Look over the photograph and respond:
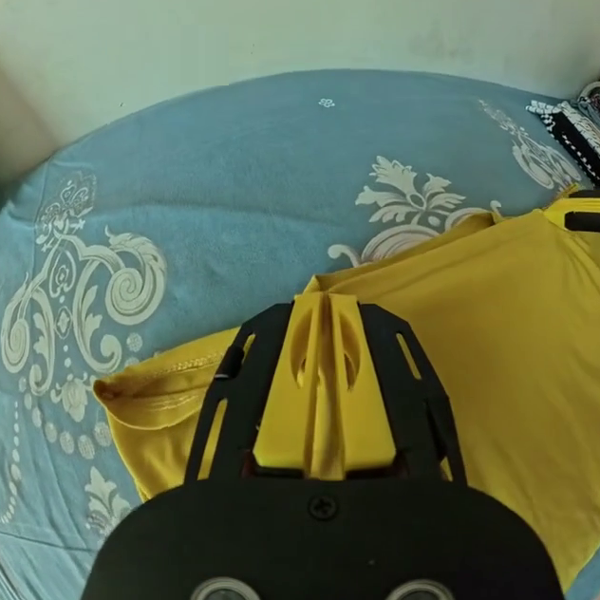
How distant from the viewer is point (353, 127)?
336 mm

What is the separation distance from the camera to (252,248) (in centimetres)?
25.7

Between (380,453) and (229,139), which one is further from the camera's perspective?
(229,139)

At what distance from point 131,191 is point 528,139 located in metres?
0.753

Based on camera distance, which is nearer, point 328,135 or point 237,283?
point 237,283

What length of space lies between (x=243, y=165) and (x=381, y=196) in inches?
6.65

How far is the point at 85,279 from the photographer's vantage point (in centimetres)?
24.4

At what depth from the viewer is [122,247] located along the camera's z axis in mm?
258

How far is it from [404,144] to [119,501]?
53.3cm

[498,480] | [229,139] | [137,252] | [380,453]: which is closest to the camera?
[380,453]

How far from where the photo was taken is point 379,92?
0.387m

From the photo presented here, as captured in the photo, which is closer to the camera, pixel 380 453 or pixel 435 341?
pixel 380 453

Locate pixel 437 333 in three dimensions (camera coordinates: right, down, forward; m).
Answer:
(0.121, 0.029, 0.216)

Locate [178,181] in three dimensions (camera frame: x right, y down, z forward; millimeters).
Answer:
(-151, -144, 292)

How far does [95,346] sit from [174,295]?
0.322 feet

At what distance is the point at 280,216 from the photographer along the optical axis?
0.891 feet

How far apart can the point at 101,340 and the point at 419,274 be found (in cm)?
31.6

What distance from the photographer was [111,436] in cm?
18.7

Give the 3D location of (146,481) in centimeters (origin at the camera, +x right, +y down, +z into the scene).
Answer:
(-12.4, 13.9, 16.0)

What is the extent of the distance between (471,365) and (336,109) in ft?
1.313

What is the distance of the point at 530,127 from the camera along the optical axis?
415 mm

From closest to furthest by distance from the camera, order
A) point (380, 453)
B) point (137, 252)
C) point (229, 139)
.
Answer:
point (380, 453) → point (137, 252) → point (229, 139)

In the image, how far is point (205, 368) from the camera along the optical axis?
199mm
